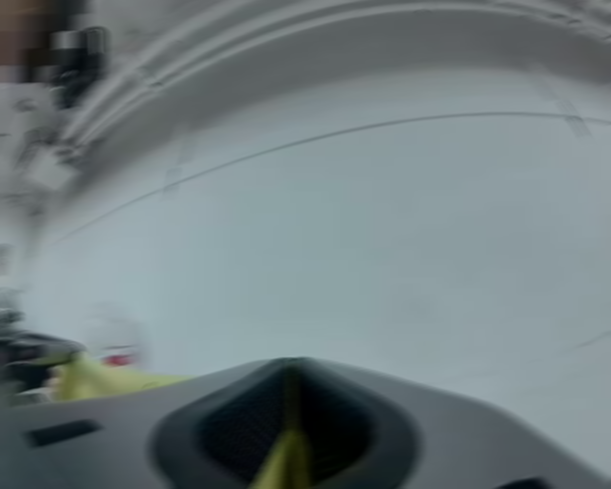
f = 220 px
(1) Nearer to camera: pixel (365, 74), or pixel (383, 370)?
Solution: pixel (383, 370)
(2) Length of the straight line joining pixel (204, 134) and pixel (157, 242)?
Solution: 77.9 centimeters
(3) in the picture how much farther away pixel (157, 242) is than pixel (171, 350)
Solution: 23.2 centimeters
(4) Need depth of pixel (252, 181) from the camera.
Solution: 101.4 centimeters
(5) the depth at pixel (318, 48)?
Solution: 131.9 centimeters
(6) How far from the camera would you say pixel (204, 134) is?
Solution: 130.0 centimeters
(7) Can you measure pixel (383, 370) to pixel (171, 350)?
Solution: 91.1 centimeters
